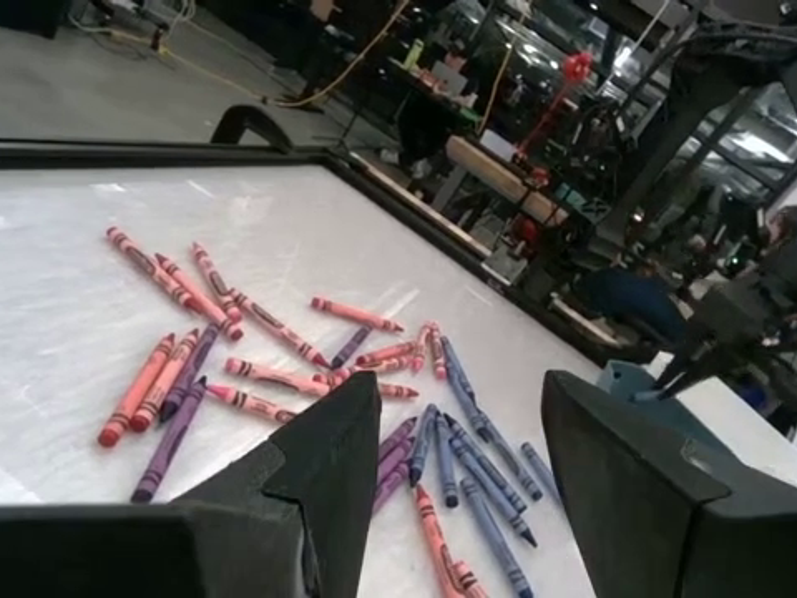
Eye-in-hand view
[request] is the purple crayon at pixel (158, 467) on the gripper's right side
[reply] Nope
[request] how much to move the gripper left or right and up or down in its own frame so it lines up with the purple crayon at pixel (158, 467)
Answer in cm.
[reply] left: 12.0 / down: 9.2
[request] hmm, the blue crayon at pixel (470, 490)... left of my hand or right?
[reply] right
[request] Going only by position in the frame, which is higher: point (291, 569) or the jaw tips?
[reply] The jaw tips
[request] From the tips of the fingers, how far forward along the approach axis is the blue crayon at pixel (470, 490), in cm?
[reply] 19.0
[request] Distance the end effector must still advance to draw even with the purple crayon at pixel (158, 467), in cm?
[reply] 9.6
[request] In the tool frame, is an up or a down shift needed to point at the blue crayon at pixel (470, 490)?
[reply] down
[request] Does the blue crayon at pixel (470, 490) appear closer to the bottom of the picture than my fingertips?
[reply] Yep
